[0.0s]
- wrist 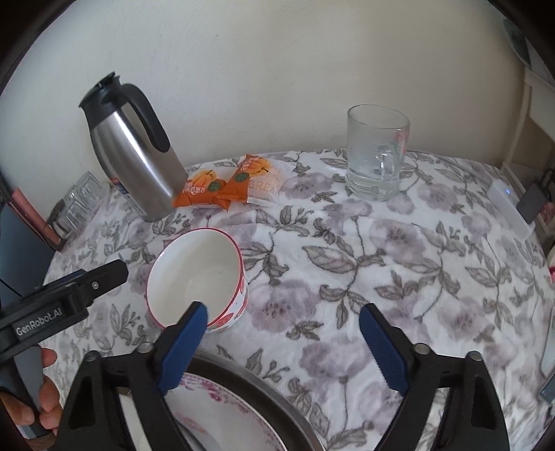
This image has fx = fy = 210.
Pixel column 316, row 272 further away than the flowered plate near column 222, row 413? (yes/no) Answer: yes
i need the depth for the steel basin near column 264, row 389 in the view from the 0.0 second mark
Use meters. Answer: ~0.125 meters
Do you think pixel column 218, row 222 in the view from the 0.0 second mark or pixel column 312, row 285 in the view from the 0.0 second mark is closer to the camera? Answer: pixel column 312, row 285 in the view from the 0.0 second mark
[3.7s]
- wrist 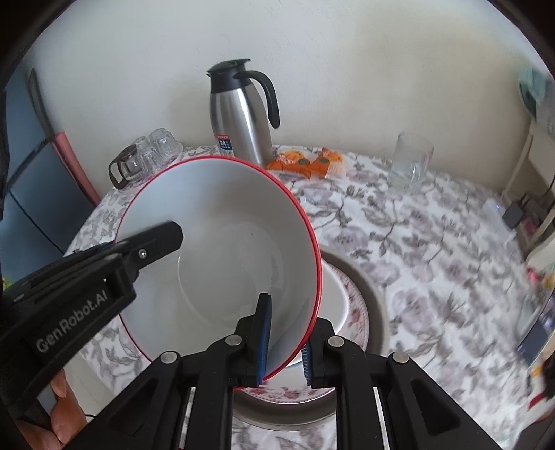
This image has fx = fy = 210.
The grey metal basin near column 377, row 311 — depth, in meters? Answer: ~0.214 meters
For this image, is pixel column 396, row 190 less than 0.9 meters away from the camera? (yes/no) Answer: yes
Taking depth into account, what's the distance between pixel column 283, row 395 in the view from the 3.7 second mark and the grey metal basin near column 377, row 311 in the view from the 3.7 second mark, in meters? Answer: ~0.138 meters
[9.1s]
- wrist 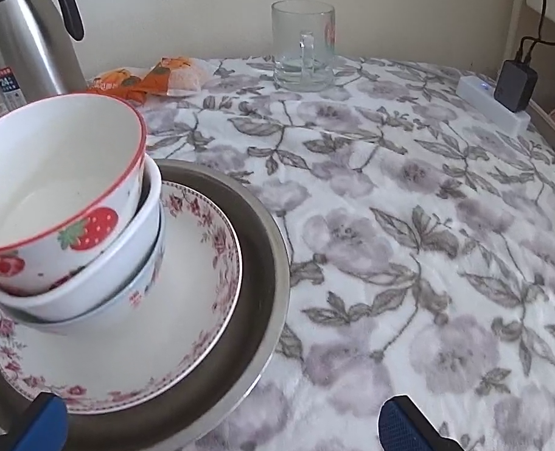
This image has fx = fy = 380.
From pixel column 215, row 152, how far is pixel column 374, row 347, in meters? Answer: ~0.251 meters
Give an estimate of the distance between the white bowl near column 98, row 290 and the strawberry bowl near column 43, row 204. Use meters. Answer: ~0.075 meters
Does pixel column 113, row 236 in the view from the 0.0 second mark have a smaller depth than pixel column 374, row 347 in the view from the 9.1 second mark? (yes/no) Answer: no
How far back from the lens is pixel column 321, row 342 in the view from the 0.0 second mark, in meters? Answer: ~0.189 meters
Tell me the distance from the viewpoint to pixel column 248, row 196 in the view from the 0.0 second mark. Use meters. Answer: ~0.286 meters
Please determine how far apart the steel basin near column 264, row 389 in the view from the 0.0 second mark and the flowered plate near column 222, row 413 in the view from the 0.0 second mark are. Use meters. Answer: ~0.065 meters
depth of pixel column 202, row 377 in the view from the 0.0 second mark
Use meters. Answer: ~0.138 meters
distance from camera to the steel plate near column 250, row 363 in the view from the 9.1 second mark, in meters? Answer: ~0.174 meters
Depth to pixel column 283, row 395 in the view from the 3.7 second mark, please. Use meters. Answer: ~0.182 meters
